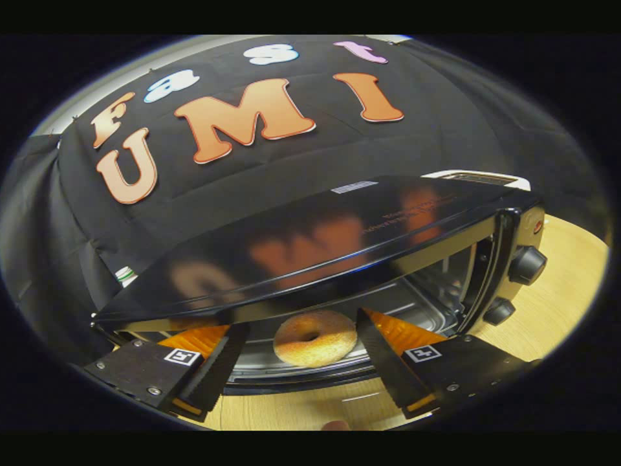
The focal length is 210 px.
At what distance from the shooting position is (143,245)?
2.010 feet

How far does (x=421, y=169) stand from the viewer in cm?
62.7

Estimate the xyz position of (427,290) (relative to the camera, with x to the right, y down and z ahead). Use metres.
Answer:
(0.108, 0.060, 0.162)

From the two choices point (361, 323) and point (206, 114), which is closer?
point (361, 323)

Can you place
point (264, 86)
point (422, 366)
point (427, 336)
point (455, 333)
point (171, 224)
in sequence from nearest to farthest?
point (422, 366) → point (427, 336) → point (455, 333) → point (264, 86) → point (171, 224)

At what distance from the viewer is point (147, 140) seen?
482 millimetres

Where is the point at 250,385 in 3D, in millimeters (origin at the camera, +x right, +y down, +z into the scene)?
(-55, 164, 136)

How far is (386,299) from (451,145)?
781mm

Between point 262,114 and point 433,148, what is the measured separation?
0.604m

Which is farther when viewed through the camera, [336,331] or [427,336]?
[336,331]

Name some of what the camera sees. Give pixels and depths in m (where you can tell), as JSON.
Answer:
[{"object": "open toaster oven", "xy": [335, 239]}, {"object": "donut", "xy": [314, 337], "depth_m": 0.141}, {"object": "wooden table", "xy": [555, 298]}, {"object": "tray", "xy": [270, 370], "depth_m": 0.135}]

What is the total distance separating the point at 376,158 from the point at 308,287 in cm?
64.5

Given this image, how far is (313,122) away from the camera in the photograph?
55.4 centimetres

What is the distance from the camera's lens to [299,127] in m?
0.555

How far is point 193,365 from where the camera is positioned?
2.34 inches

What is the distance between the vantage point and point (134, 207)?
21.95 inches

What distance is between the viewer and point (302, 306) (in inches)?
3.07

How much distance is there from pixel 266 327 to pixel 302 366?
79 mm
